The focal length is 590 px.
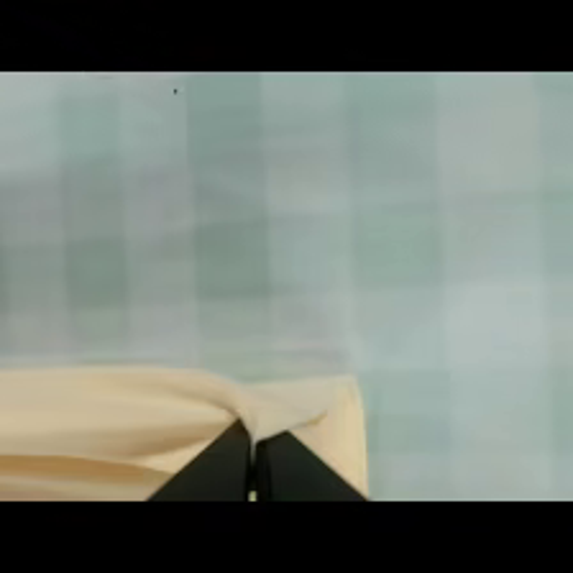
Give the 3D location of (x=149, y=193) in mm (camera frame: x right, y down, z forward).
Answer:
(-51, -66, 303)

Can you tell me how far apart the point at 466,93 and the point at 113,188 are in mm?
176

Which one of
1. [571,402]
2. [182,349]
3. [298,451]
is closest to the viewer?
[298,451]

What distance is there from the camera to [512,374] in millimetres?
245

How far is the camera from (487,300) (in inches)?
9.80

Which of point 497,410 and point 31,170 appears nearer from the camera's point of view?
point 497,410

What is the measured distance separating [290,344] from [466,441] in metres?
0.09

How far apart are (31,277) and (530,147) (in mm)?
256

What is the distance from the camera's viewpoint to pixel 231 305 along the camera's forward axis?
0.944 feet

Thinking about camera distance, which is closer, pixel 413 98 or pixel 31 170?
pixel 413 98

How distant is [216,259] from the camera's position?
0.29m

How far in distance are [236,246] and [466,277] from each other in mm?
107

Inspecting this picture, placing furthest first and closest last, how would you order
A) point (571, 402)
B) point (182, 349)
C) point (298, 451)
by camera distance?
point (182, 349) > point (571, 402) > point (298, 451)

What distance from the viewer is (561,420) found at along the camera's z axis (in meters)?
0.24

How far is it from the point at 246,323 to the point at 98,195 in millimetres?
108

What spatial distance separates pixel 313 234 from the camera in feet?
0.90

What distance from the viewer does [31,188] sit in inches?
12.90

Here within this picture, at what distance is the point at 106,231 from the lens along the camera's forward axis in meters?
0.31

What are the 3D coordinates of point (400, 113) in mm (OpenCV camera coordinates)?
(67, -92, 261)

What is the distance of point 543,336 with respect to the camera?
241 mm

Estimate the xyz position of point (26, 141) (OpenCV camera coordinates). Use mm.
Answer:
(-124, -100, 328)

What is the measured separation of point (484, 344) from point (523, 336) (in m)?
0.01
